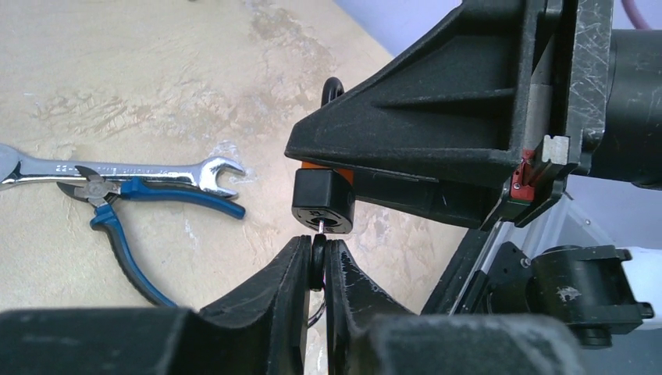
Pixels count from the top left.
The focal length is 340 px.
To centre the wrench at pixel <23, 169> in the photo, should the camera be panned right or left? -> left
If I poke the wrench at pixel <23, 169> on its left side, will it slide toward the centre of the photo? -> yes
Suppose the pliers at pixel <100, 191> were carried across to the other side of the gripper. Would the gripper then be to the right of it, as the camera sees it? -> no
